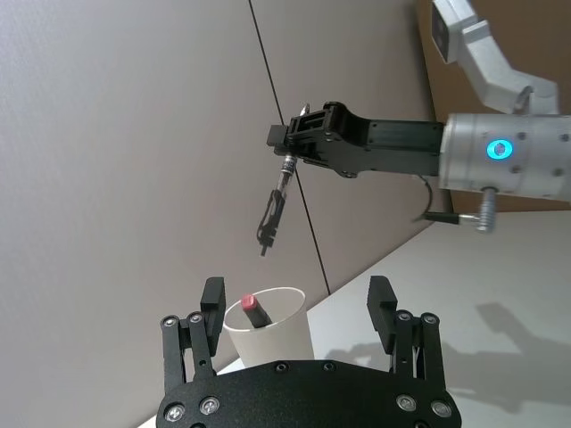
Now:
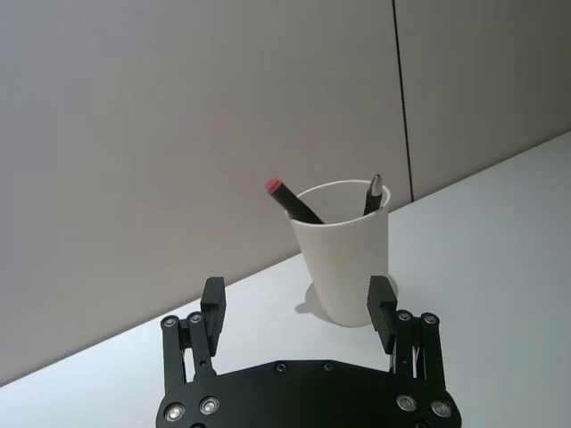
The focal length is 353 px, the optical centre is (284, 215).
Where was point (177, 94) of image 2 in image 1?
[124, 229]
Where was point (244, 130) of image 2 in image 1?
[182, 253]
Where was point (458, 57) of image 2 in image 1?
[340, 181]
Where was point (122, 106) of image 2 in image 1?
[75, 244]
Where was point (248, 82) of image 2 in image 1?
[183, 214]
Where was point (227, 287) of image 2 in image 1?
hidden
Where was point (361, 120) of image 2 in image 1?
[277, 234]
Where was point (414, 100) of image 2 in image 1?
[315, 214]
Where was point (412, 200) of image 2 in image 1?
[329, 293]
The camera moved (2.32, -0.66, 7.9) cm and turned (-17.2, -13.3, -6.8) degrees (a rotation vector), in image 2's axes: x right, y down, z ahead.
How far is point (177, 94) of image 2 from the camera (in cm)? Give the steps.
Match in image 1: (124, 229)
Lens distortion: small
Corrected for the turn = (124, 229) rotated by (17.2, 13.3, 6.8) degrees = (217, 110)
Shift in x = 217 - 177 = 40 px
Pixels from centre = 217 - 284 = -67 px
Depth = (focal length * move right - pixels from centre * move ahead) / shift = (353 * 2.32 - (-67) * 7.9) / 40 = (818.96 - (-529.3)) / 40 = 1348.26 / 40 = 33.7 cm
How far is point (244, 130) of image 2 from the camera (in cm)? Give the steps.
Match in image 1: (182, 253)
Lens distortion: small
Corrected for the turn = (182, 253) rotated by (17.2, 13.3, 6.8) degrees = (269, 139)
Shift in x = 269 - 244 = 25 px
Pixels from centre = 269 - 284 = -15 px
Depth = (focal length * move right - pixels from centre * move ahead) / shift = (353 * 2.32 - (-15) * 7.9) / 25 = (818.96 - (-118.5)) / 25 = 937.46 / 25 = 37.5 cm
